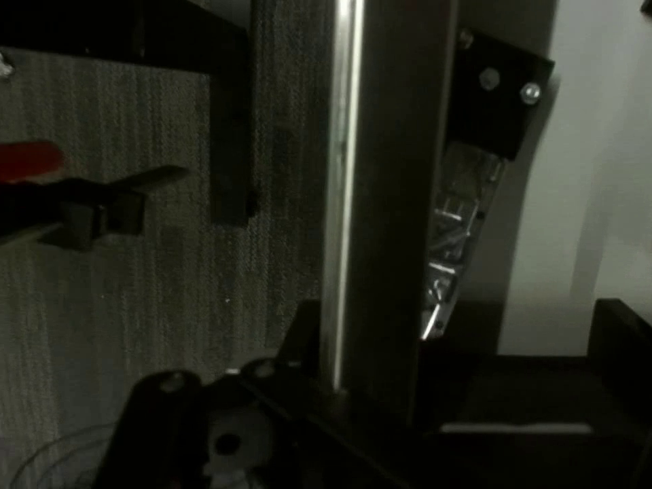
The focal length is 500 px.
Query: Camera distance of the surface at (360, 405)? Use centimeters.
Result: Roughly 9.3 centimeters.
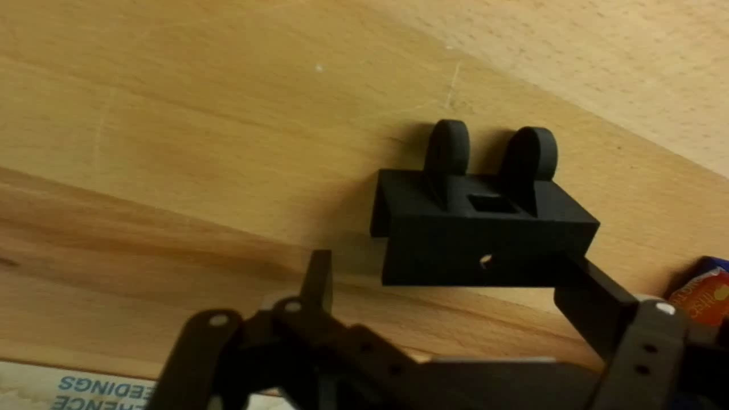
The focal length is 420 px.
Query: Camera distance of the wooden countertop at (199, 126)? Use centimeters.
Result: Roughly 14.6 centimeters.
